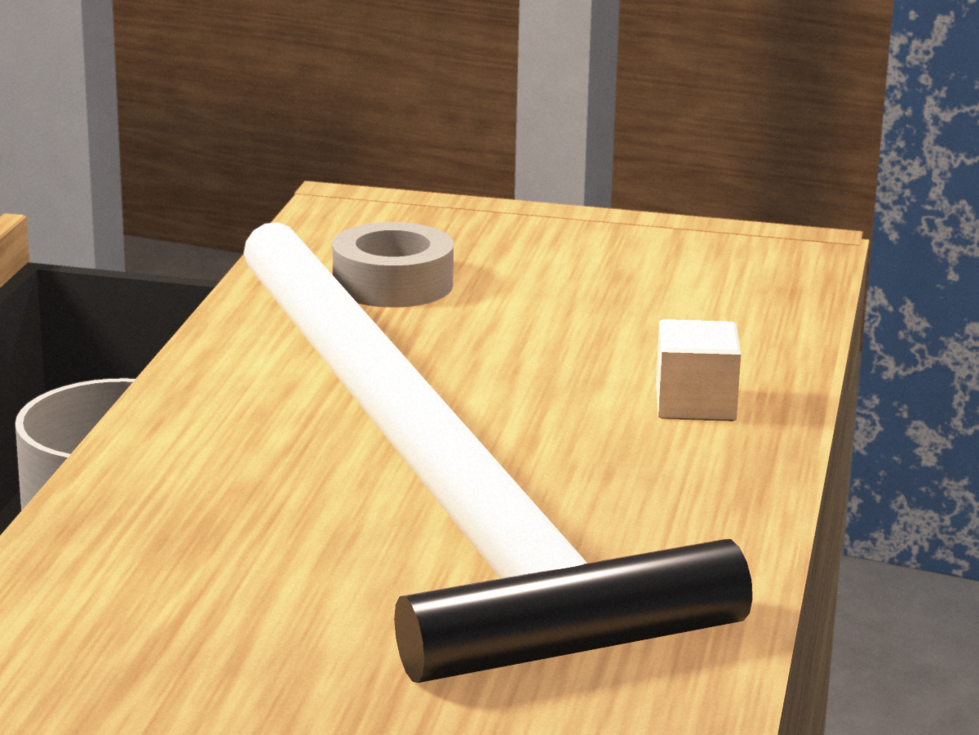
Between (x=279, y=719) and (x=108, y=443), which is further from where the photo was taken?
(x=108, y=443)

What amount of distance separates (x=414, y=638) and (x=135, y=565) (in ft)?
0.39

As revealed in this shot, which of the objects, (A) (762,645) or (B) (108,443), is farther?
(B) (108,443)

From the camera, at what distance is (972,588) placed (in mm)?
3388

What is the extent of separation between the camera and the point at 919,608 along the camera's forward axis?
3.33 metres

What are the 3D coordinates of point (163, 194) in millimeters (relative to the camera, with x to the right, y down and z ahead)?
(-635, -336, 4566)

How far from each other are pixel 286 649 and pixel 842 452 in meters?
0.35

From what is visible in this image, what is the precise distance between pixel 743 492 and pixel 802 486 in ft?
0.07

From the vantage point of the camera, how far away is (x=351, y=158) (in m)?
4.39

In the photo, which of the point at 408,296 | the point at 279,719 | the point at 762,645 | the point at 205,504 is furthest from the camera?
the point at 408,296

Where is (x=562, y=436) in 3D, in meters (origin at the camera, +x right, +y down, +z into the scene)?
(0.027, 0.026, 0.874)

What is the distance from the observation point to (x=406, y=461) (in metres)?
0.83

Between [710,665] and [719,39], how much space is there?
339.8cm

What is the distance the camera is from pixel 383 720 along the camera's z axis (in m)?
0.69

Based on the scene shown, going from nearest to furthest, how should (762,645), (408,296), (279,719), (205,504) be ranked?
(279,719) < (762,645) < (205,504) < (408,296)

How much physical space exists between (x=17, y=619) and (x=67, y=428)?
0.26 metres

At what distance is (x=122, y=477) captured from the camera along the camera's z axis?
836 millimetres

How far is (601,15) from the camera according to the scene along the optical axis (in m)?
2.91

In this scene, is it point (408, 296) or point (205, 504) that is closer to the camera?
point (205, 504)

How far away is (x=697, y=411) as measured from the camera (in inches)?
34.88

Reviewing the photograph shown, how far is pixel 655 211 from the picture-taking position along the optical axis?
4.21 metres

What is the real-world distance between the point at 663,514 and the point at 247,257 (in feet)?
0.86

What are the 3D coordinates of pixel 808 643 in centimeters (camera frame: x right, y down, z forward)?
(11.7, 10.1, 85.6)
